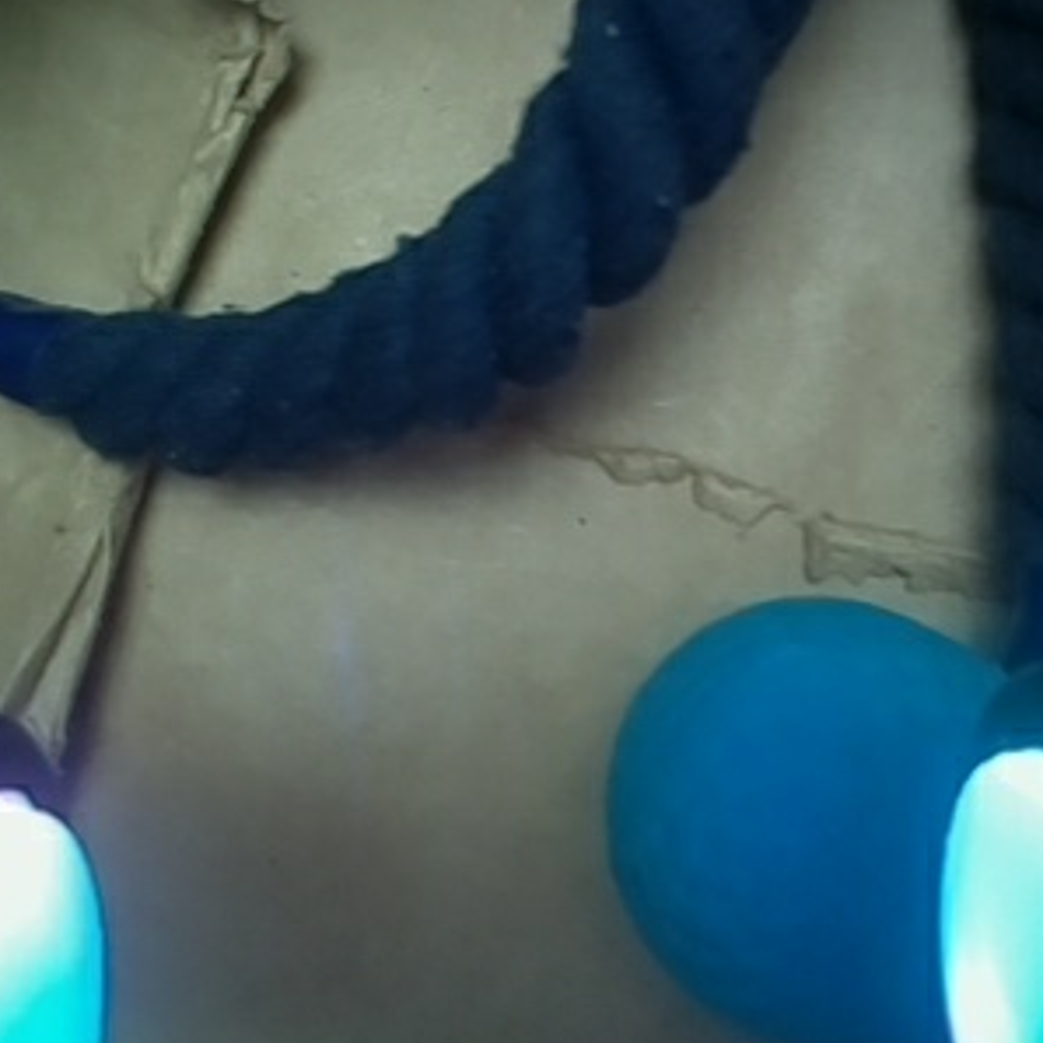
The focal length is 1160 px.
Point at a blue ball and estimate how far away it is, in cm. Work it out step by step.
Position in the image: (799, 747)
Edge pixels: (754, 1031), (826, 599)
Size in the image = sqrt((826 - 754)^2 + (1031 - 599)^2) = 438 px
Physical size: about 3.8 cm
Depth = focal length * physical size / size in the image = 1160 * 3.8 / 438 = 10.1 cm
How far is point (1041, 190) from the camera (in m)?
0.112
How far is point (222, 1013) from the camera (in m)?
0.130
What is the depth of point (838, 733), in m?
0.097
